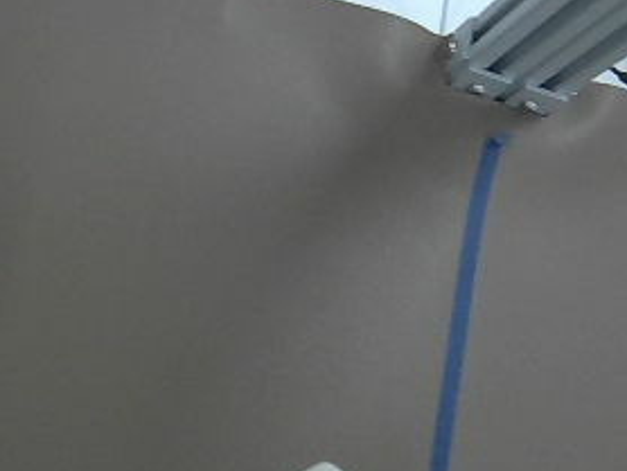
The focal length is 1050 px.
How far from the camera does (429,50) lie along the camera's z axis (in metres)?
0.59

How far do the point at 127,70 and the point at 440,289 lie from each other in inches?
7.76

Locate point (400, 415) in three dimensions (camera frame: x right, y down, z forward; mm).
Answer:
(43, 91, 530)

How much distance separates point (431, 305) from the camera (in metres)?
0.55

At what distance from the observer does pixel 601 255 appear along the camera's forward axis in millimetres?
600

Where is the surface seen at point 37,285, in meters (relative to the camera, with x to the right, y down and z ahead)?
(-0.129, 0.023, 0.483)

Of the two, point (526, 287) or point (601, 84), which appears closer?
point (526, 287)

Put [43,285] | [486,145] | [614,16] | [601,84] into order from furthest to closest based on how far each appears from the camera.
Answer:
1. [601,84]
2. [486,145]
3. [614,16]
4. [43,285]

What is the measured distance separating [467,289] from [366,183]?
77 mm

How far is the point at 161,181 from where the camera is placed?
51.9 centimetres

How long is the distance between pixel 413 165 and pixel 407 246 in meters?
0.05

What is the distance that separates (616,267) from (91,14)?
0.32m

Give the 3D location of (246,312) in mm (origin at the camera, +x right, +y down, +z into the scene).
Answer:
(-33, 38, 516)

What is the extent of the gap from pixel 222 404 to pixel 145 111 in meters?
0.15

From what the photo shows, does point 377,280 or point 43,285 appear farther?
point 377,280

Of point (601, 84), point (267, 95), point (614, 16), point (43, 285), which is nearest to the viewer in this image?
point (43, 285)

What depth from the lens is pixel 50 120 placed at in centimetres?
50.7

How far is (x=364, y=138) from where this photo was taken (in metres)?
0.57

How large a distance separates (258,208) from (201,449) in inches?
4.95

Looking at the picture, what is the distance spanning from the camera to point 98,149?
0.51 metres

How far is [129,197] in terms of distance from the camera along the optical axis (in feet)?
1.68

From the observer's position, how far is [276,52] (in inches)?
22.08

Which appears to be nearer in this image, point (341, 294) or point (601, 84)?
point (341, 294)
